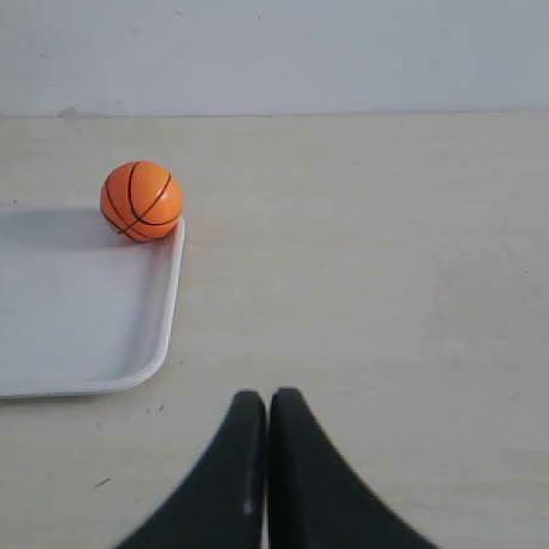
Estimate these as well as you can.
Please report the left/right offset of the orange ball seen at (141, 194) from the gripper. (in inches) About 3.4 inches to the left.
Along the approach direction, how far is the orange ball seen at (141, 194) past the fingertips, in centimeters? 31.5 centimeters more.
